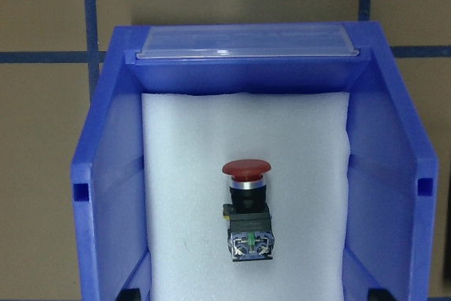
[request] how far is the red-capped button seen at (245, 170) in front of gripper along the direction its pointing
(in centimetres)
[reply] 12.3
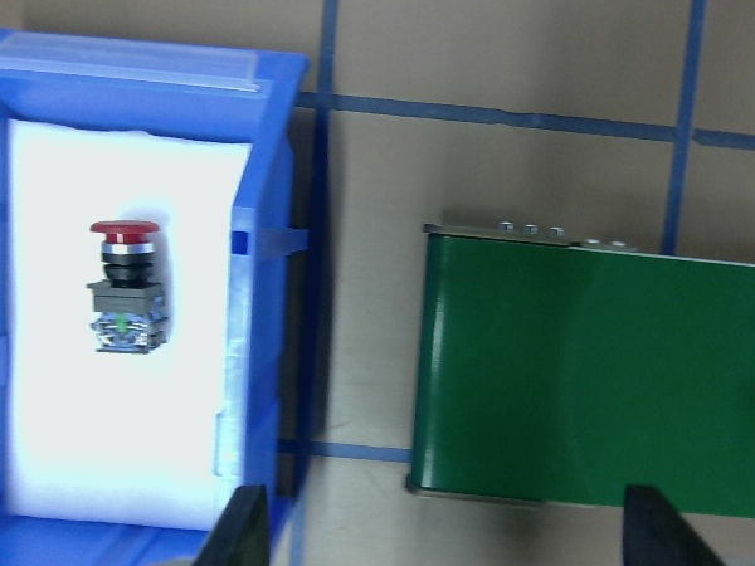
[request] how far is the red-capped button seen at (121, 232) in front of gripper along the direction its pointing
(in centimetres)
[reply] 18.3
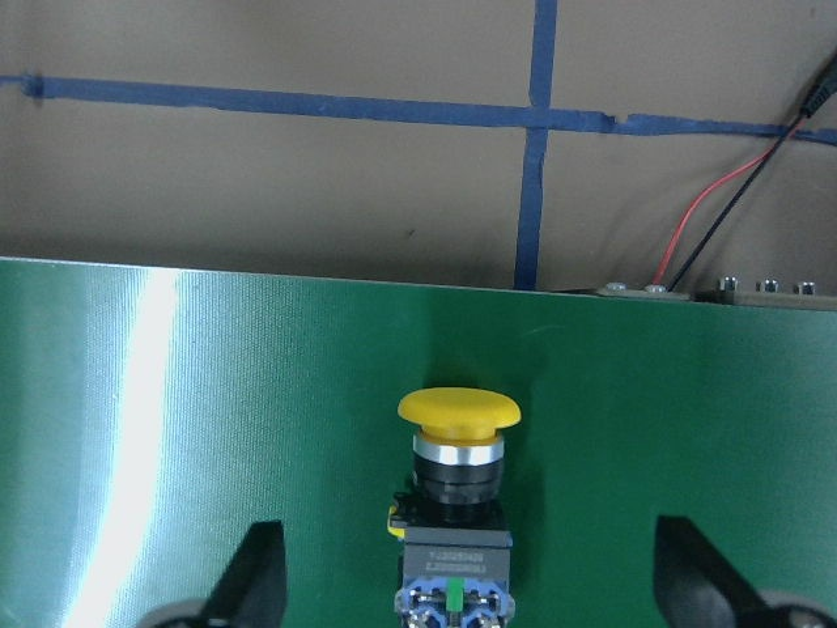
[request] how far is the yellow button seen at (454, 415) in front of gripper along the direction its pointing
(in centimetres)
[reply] 3.7
